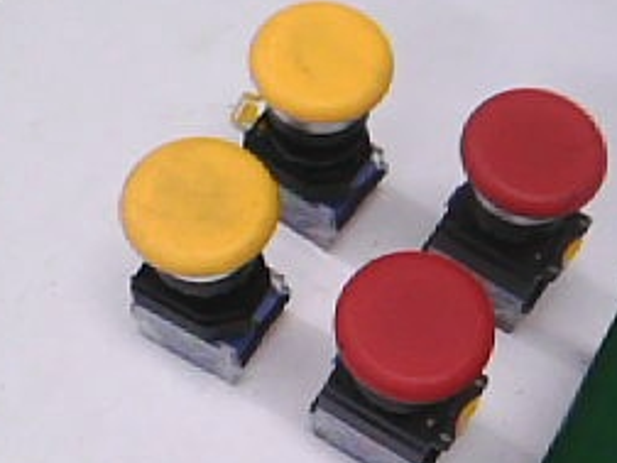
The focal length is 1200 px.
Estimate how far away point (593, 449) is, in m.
0.278
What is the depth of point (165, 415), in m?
0.341
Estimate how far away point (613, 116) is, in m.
0.402
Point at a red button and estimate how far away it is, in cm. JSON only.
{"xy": [415, 314], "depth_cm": 28.0}
